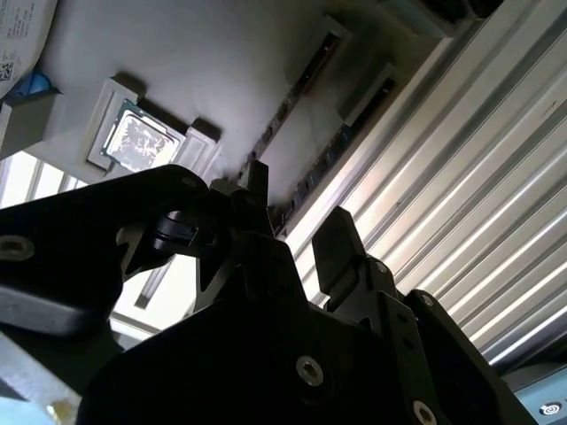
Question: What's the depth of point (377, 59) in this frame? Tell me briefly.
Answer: The estimated depth of point (377, 59) from the camera is 18.5 cm.

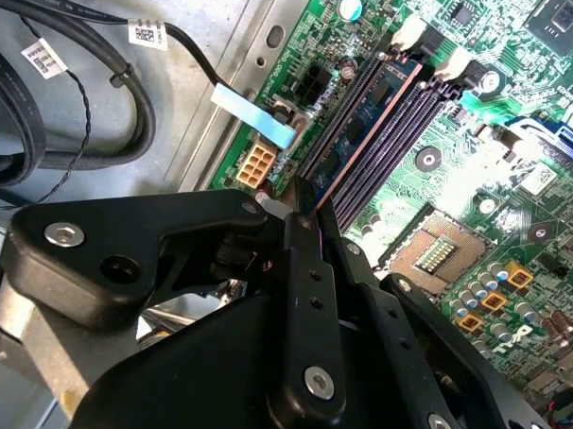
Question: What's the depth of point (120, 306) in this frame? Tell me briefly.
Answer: The estimated depth of point (120, 306) from the camera is 6.5 cm.

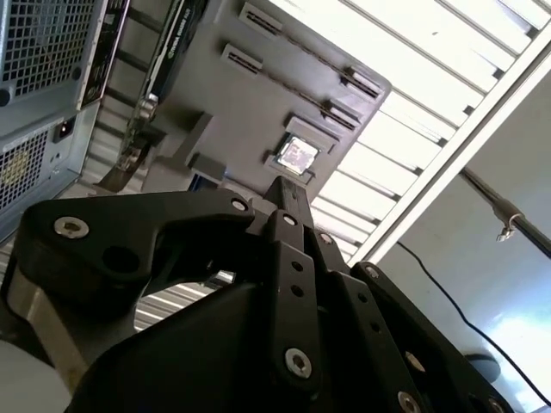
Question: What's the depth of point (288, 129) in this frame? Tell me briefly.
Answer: The estimated depth of point (288, 129) from the camera is 34.1 cm.

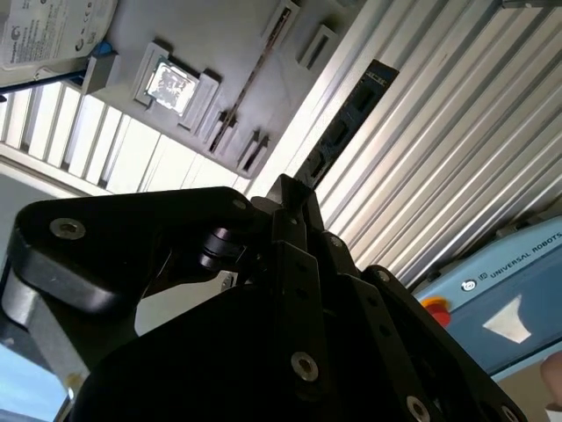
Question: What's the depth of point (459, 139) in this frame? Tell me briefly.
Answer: The estimated depth of point (459, 139) from the camera is 34.1 cm.

